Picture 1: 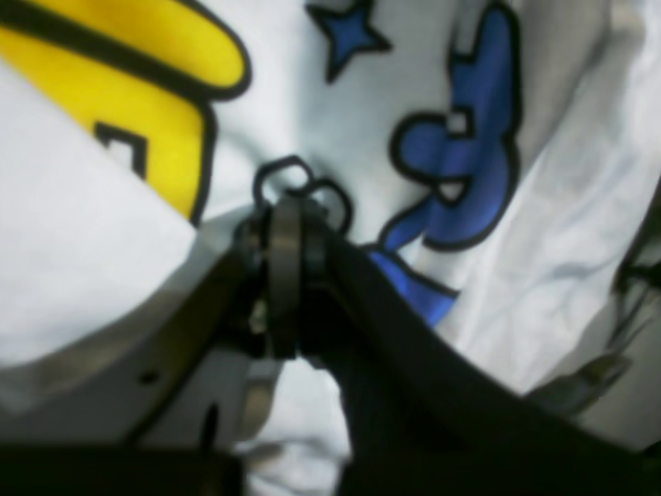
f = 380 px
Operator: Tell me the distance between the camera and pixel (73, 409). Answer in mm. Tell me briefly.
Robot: 48mm from the camera.
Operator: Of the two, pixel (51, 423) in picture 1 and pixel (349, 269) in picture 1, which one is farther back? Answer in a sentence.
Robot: I'd go with pixel (349, 269) in picture 1.
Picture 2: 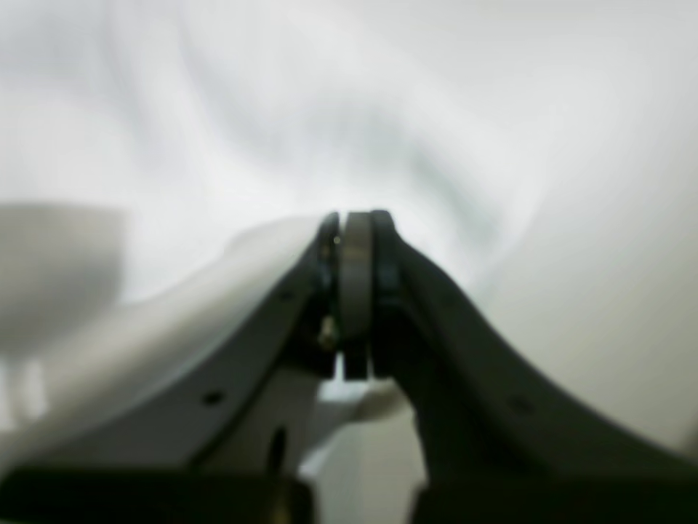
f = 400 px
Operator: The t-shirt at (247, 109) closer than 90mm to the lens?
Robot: no
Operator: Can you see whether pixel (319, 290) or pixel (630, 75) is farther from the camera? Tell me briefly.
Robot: Looks like pixel (630, 75).
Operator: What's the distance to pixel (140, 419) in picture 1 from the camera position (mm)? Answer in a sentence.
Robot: It's about 48mm away.
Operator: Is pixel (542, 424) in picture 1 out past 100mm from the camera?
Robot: no
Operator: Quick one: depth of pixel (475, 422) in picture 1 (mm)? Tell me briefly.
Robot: Looks like 52mm.
